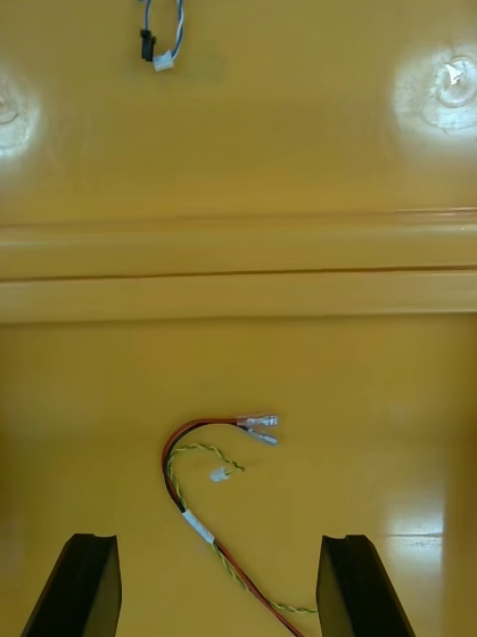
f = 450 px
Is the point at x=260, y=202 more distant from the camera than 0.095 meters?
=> yes
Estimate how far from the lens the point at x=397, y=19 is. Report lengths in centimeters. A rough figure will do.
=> 20
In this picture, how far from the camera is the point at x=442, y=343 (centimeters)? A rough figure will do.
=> 23
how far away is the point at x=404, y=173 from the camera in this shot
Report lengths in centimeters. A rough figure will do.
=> 21
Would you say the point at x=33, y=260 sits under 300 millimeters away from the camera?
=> yes
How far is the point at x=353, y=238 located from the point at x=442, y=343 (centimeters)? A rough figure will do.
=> 10
